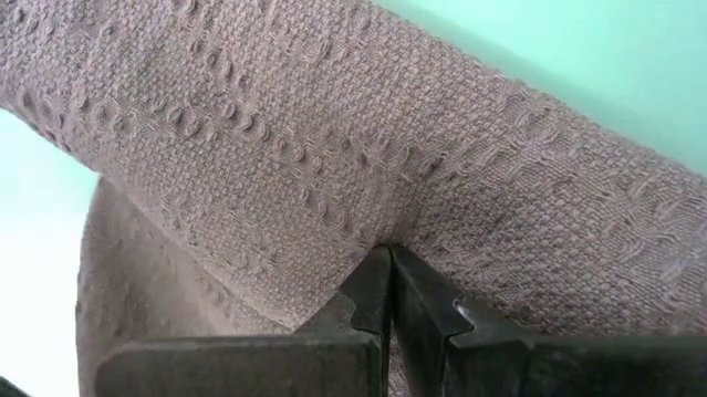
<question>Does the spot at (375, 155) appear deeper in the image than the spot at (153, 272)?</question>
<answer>No.</answer>
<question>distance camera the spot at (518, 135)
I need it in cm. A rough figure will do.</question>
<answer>~10 centimeters.</answer>
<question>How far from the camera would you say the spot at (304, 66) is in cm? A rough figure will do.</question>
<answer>~10 centimeters.</answer>
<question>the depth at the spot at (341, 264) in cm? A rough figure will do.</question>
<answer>~11 centimeters.</answer>
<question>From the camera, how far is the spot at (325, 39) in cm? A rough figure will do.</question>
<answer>~10 centimeters.</answer>
